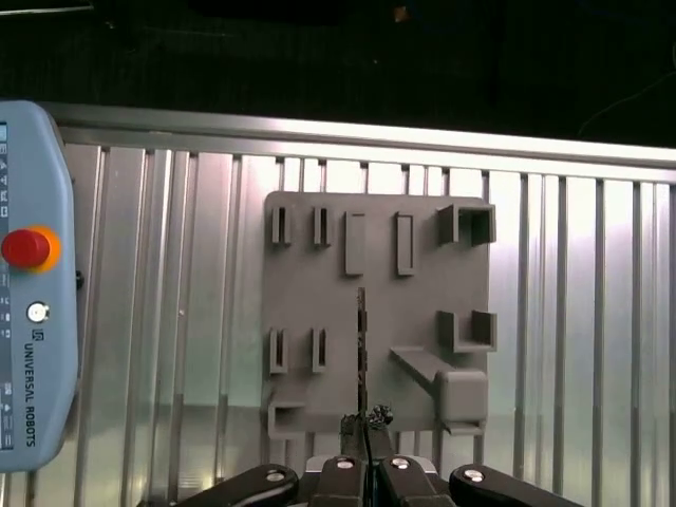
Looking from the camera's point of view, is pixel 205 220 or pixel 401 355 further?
pixel 205 220

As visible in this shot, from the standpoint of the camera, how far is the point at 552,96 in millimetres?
1276

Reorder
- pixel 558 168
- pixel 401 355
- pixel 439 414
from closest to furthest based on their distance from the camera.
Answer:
1. pixel 439 414
2. pixel 401 355
3. pixel 558 168

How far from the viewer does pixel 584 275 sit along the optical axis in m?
0.407

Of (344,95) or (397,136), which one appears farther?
(344,95)

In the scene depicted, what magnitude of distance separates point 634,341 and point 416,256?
23.9 cm

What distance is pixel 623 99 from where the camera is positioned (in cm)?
130.0

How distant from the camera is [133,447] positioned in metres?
0.367

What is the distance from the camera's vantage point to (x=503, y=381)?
0.396m

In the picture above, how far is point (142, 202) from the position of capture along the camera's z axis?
378 millimetres

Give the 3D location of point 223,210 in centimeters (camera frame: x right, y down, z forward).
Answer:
(-10.3, -4.4, 38.2)

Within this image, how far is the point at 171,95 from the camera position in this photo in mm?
1170

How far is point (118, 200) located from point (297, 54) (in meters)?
0.994

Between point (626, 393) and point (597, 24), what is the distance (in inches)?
53.82

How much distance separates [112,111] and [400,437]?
40.0 cm

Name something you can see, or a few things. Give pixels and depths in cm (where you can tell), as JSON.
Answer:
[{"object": "teach pendant", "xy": [33, 305], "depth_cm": 32.5}, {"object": "holder plate", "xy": [316, 284], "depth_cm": 38.0}, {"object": "ram", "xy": [361, 349]}]

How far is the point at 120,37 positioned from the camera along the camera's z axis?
3.762 ft

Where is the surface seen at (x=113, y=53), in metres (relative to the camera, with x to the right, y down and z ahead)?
(-0.625, -0.577, 1.160)
